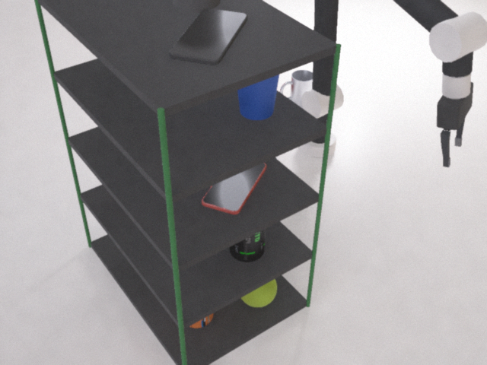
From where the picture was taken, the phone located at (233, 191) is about 1.1m away.
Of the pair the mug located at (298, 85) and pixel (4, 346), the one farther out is the mug located at (298, 85).
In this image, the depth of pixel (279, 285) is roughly 1.3m.
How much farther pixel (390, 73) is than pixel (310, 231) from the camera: 0.6m.
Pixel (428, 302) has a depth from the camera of 1.3m.
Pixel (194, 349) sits 1.2m from the camera.
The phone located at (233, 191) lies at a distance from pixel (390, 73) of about 1.1m.
